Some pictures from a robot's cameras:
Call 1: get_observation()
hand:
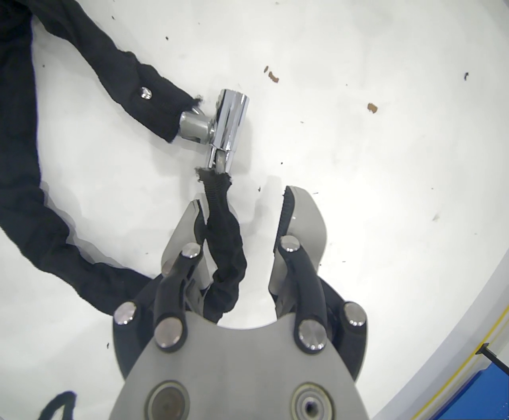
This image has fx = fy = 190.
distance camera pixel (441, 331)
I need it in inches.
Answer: 9.5
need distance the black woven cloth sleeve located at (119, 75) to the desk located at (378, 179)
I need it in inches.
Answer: 7.8
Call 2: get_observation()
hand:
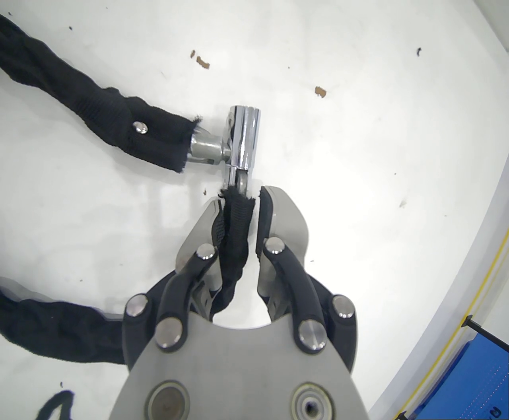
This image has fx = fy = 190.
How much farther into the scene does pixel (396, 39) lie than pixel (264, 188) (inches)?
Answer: 0.9
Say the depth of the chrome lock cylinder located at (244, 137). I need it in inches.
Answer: 4.3
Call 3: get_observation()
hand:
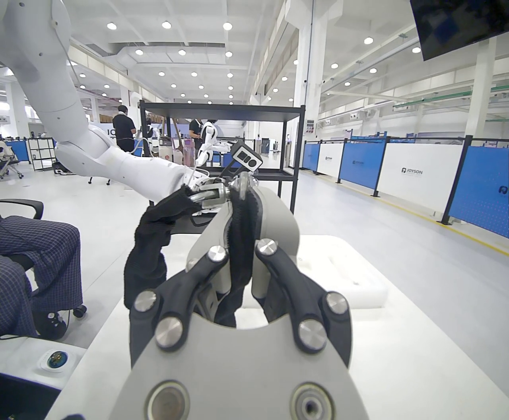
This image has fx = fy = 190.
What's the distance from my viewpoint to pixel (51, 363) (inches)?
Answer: 17.1
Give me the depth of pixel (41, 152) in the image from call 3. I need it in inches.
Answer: 169.7
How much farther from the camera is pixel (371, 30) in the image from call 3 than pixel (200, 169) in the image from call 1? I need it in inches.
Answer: 175.7
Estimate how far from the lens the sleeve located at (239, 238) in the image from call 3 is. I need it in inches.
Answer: 4.6
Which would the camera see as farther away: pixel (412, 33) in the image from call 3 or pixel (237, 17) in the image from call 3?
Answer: pixel (237, 17) in the image from call 3
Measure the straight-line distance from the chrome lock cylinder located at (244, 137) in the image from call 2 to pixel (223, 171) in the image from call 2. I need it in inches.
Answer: 1.1
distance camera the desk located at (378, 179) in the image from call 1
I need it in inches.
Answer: 6.2
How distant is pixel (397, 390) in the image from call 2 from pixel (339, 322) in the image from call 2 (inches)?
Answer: 110.6
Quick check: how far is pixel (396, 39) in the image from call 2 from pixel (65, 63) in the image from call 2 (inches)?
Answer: 8.5
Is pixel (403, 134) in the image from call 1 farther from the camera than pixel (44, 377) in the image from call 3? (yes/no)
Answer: No
